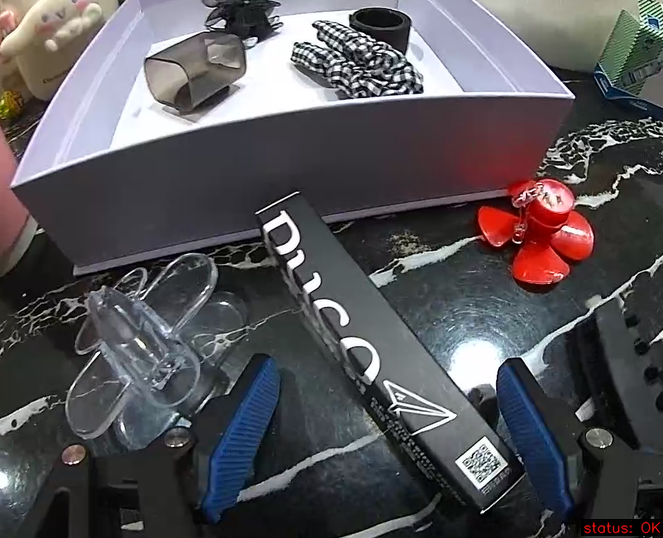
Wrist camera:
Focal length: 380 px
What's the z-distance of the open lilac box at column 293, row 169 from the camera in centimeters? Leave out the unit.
12.9
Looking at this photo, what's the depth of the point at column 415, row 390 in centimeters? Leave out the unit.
9.8
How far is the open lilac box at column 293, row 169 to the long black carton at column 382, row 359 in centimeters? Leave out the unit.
7.1
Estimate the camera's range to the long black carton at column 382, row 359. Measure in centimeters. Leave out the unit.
10.3
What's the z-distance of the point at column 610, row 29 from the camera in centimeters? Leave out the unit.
19.3
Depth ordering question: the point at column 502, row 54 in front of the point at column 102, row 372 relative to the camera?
No
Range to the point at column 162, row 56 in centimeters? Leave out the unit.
16.9
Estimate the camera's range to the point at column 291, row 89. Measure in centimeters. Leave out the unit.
20.4
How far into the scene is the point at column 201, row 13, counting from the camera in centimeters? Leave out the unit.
24.4
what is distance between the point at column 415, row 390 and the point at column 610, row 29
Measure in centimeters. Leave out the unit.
30.8
